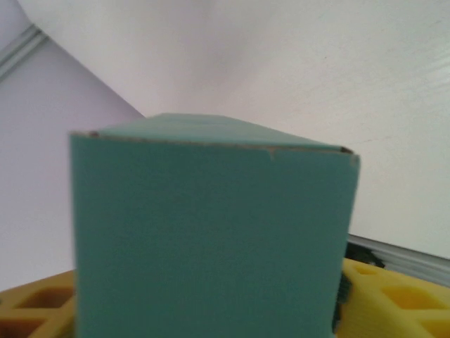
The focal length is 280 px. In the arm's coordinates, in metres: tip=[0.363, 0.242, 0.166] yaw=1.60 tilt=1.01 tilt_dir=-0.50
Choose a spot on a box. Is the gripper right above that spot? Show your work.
Box: at (211, 221)
Spot straight below the gripper: (425, 5)
Offset right in the picture ≈ -0.011 m
Offset up in the picture ≈ 0.046 m, ignoring height (the point only appears below the landing spot because of the viewpoint)
Picture right, in the arm's axes = (cos(yaw), sin(yaw)) = (cos(1.60), sin(1.60)) = (-0.029, 1.000)
Picture up, in the arm's axes = (-sin(yaw), cos(yaw)) = (-1.000, -0.029)
Move = offset right × picture right + offset up × picture up = -0.011 × (-0.029, 1.000) + 0.046 × (-1.000, -0.029) = (-0.046, -0.012) m
Goal = tip + move = (0.363, 0.242) + (-0.046, -0.012) = (0.317, 0.230) m
Distance to move = √((-0.046)² + (-0.012)²) = 0.048 m
Lined up (within 0.02 m)? 0.048 ≥ 0.02, so no
